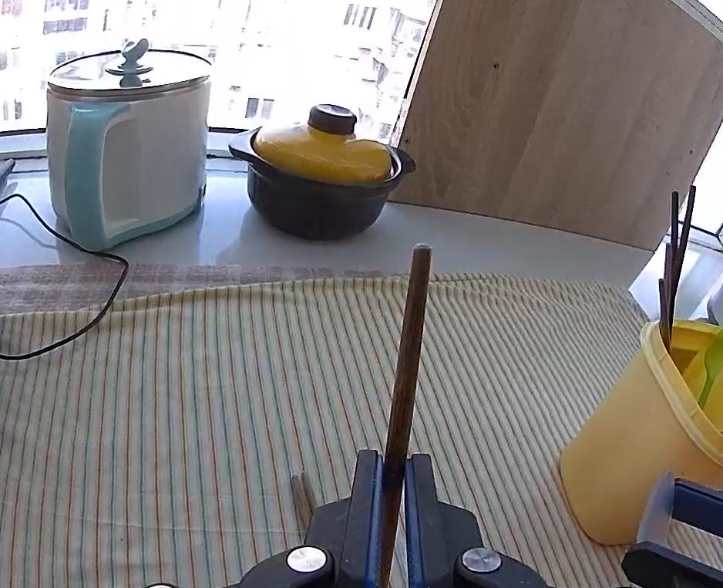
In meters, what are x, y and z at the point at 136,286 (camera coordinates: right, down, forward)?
(-0.190, -0.010, 0.370)

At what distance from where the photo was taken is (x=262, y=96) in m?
0.584

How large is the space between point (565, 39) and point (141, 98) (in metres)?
0.488

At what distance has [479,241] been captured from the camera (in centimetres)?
58.3

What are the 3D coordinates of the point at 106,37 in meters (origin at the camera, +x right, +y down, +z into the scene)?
(-0.320, -0.329, 0.471)

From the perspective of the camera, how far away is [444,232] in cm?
57.9

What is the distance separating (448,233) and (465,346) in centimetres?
20.6

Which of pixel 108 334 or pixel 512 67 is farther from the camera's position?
pixel 512 67

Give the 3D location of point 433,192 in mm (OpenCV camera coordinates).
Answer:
(93, -134, 610)

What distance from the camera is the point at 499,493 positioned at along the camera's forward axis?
30.1 centimetres

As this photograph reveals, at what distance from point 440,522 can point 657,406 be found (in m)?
0.214

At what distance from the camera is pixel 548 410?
37.5cm

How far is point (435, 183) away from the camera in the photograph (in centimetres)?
60.2

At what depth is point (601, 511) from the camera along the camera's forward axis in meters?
0.270

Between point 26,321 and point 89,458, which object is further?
point 26,321

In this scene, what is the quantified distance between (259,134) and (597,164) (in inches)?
19.05

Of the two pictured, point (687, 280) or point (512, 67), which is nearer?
point (512, 67)

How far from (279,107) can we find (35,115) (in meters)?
0.344

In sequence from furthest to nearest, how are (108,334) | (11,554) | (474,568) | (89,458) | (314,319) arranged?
(314,319), (108,334), (89,458), (11,554), (474,568)

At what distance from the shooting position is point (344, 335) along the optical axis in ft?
1.268

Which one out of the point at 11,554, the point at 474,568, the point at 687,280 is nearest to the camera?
the point at 474,568

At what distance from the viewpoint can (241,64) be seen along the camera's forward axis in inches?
21.59

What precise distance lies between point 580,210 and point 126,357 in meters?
0.651
